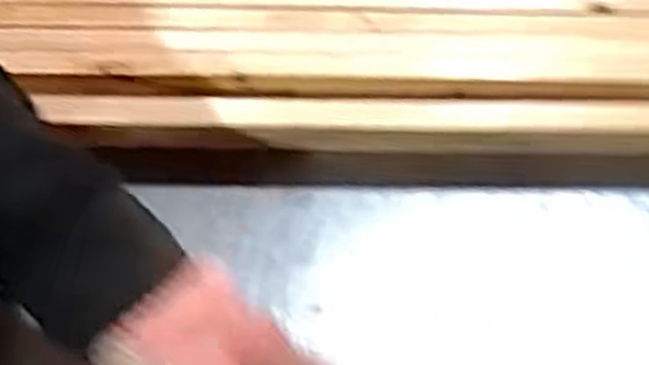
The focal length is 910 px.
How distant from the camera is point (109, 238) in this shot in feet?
1.09

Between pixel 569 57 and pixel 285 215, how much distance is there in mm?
181

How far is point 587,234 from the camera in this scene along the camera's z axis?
517mm

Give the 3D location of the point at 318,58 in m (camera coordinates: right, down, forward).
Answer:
(-0.004, -0.067, 0.498)

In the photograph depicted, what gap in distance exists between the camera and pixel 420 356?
500 mm

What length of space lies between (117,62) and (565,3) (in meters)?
0.25

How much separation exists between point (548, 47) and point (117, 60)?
236 millimetres

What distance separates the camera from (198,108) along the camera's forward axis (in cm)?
48.3

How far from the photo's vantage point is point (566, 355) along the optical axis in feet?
1.62

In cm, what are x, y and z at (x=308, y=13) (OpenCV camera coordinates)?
(-0.9, -9.4, 50.7)

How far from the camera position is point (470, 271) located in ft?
1.70

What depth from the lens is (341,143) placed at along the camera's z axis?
534mm

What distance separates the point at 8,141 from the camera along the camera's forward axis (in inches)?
12.96

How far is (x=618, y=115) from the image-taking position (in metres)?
0.48

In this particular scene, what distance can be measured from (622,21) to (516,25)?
5.9cm

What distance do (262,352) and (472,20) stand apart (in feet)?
0.78

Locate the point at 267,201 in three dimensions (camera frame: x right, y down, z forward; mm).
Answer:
(-33, 11, 529)

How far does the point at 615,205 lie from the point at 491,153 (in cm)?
7.7
